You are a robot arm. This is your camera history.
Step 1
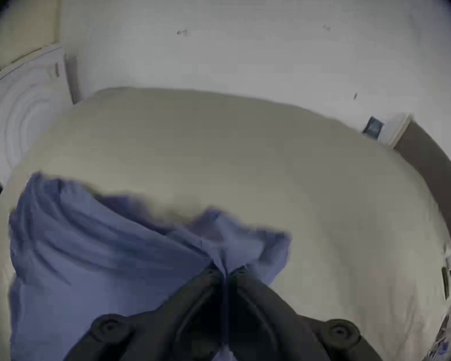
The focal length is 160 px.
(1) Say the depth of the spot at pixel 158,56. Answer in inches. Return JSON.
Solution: {"result_in": 23.2}
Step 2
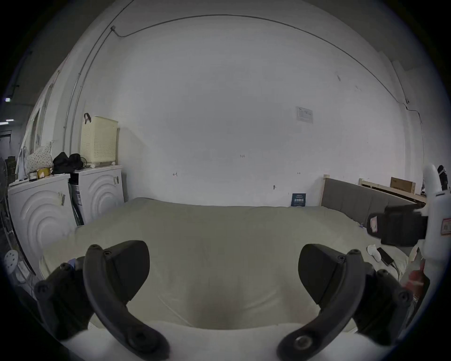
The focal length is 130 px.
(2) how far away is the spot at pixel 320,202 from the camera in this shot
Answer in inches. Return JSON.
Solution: {"result_in": 50.1}
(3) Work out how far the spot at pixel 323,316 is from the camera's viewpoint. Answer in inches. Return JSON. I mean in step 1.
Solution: {"result_in": 5.6}
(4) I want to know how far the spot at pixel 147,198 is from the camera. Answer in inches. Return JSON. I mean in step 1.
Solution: {"result_in": 9.0}
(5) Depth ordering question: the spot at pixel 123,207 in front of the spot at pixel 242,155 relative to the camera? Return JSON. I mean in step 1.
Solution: {"result": true}
